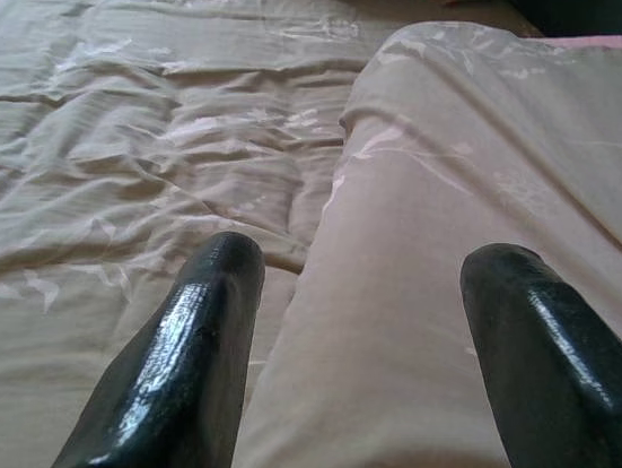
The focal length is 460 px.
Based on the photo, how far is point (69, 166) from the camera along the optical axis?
470 millimetres

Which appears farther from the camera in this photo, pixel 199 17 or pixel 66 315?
pixel 199 17

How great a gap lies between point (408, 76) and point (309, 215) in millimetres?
168

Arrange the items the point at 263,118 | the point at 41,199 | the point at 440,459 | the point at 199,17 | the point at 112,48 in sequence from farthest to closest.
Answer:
the point at 199,17
the point at 112,48
the point at 263,118
the point at 41,199
the point at 440,459

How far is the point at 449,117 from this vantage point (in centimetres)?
38.9

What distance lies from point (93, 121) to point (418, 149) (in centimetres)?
37.7

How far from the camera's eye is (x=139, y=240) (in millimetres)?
406

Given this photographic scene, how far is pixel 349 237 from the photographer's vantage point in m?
0.303

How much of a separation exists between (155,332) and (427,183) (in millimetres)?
287

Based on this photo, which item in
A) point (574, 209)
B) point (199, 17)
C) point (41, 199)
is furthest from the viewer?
point (199, 17)

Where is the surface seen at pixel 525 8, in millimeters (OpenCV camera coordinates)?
(416, -437, 869)

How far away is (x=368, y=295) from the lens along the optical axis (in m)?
0.255

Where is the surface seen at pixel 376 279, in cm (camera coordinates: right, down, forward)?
(3.8, 2.7, 26.4)

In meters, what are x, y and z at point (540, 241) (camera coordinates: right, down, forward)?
(0.146, 0.005, 0.285)

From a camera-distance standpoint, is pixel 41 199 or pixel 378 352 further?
pixel 41 199

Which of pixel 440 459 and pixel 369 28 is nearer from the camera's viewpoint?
pixel 440 459

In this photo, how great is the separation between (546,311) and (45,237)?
423mm

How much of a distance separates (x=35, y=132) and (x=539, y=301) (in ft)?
1.842

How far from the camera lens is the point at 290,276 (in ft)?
1.289

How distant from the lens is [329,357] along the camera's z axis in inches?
9.04

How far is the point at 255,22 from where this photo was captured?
29.30 inches

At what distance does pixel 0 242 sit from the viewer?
0.394m

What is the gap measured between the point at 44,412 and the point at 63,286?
0.104m
